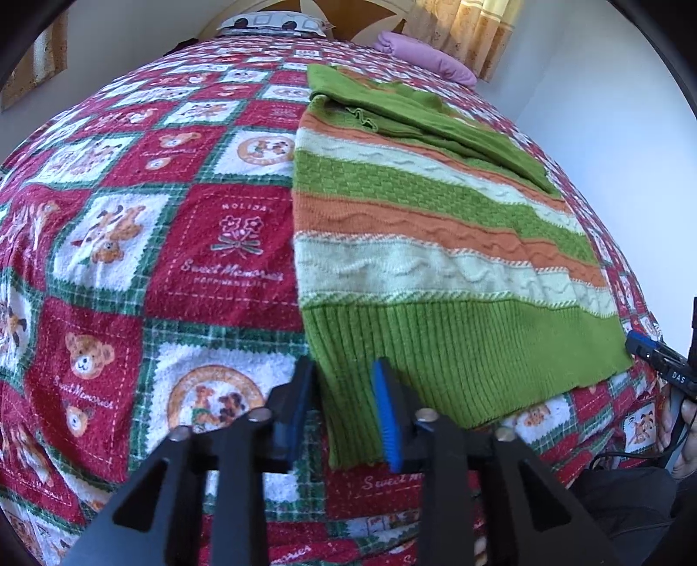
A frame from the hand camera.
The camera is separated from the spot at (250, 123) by 207mm.
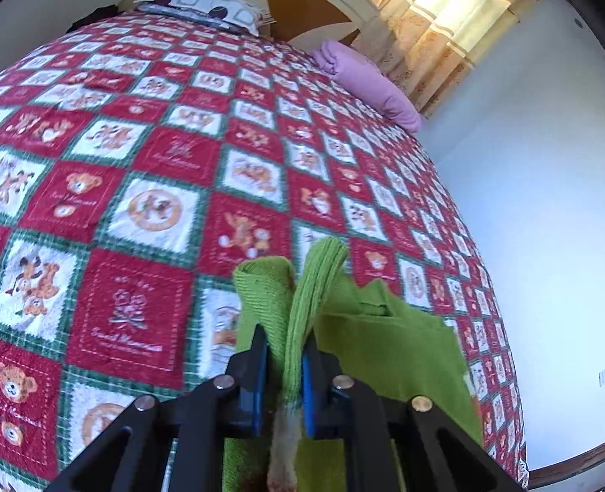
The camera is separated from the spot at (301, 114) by 529mm.
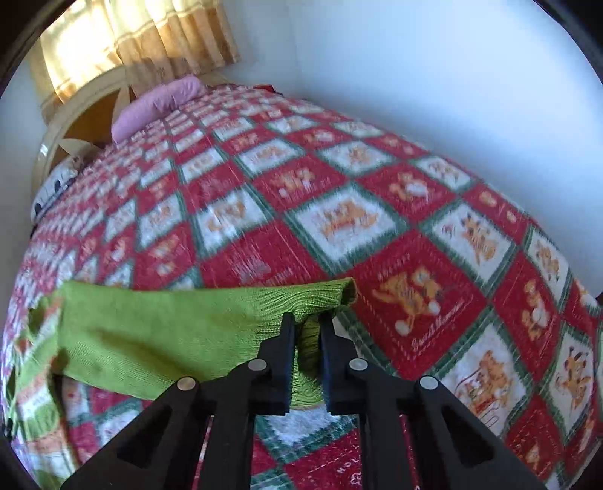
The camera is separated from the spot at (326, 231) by 216mm.
